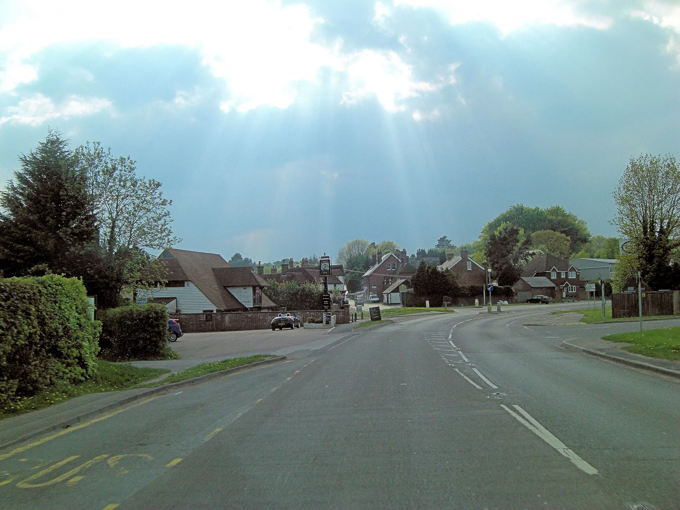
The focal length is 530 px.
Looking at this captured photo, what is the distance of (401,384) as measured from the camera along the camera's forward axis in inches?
498

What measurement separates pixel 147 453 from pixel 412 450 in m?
3.64

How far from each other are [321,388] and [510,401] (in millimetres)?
4488

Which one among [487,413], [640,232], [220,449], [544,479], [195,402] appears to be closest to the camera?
[544,479]

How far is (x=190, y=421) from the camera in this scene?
9344mm

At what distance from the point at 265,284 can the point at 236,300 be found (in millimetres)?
4421

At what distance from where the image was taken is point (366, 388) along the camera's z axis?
1225 cm

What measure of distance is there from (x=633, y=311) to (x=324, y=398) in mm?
38203

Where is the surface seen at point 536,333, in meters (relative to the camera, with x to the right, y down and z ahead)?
(11.25, 4.48, 30.36)

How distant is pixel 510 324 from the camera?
129 feet

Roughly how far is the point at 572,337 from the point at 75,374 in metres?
22.0

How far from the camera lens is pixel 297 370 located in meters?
16.8

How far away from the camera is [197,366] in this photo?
18.0 m

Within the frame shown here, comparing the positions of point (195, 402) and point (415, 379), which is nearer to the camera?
point (195, 402)

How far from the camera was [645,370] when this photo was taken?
14.4m

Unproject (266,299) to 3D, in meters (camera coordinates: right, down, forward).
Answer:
(-8.91, 5.45, 64.19)

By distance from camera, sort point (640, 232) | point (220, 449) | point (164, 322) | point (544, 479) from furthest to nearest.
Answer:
point (640, 232)
point (164, 322)
point (220, 449)
point (544, 479)

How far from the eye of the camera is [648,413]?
8.87 m

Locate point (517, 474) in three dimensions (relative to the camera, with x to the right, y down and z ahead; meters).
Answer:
(1.95, 2.41, 5.82)

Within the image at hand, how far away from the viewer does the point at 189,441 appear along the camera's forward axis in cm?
787

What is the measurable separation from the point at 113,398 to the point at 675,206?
46.9m

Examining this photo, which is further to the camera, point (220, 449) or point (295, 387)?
point (295, 387)

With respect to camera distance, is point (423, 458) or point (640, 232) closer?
point (423, 458)
